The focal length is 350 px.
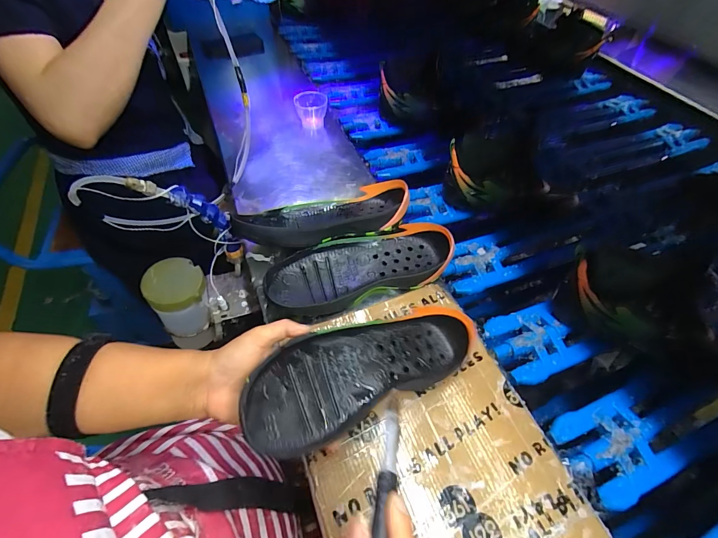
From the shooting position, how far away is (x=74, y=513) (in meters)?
0.179

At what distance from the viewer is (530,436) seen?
0.357 meters

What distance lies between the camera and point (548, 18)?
124.5 cm

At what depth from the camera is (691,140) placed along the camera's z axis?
2.613 ft

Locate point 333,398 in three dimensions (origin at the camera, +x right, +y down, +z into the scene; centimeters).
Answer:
(-2.4, 12.1, 32.8)

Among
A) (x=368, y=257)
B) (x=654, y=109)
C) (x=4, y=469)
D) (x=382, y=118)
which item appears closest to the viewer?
(x=4, y=469)

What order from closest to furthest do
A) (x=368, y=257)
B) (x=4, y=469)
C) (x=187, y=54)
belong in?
(x=4, y=469) < (x=368, y=257) < (x=187, y=54)

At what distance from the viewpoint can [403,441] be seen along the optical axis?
35.3 cm

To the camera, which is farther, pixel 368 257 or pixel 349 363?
pixel 368 257

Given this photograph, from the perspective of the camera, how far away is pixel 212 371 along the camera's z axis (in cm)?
30.6

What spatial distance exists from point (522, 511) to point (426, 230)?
32.2cm

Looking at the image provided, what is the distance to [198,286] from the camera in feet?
1.506

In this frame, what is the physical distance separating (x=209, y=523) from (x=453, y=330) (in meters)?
0.301

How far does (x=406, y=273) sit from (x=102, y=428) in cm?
34.3

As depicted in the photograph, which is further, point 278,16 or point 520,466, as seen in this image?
point 278,16

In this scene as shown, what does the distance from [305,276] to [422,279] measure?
15.2cm

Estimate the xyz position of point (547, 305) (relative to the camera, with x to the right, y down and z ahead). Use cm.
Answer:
(27.2, 5.2, 50.6)

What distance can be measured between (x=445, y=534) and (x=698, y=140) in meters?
1.000

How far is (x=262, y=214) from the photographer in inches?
19.73

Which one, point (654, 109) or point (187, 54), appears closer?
point (654, 109)

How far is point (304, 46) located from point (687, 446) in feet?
3.803

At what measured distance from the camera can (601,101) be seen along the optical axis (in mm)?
891

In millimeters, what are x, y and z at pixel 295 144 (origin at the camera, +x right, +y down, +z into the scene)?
(-123, -241, 677)
